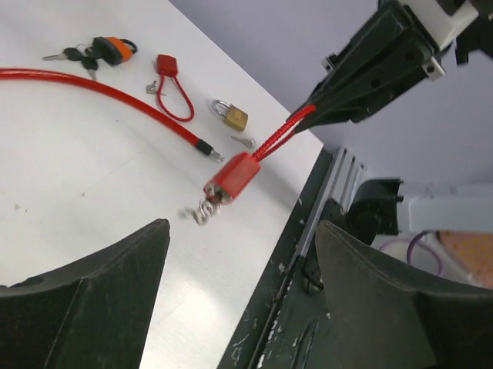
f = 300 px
If things can only be pushed rightward in the camera's view, which of the brass padlock or the black-headed key at (71, 54) should be pushed to widen the gap between them? -> The brass padlock
To get the brass padlock sliding toward the black-headed key at (71, 54), which side of it do I hit, right or left, camera view? -> Right
Using top-left origin pixel coordinates, which of the brass padlock or the black-headed key at (71, 54) has the minimum vertical coordinate? -> The black-headed key
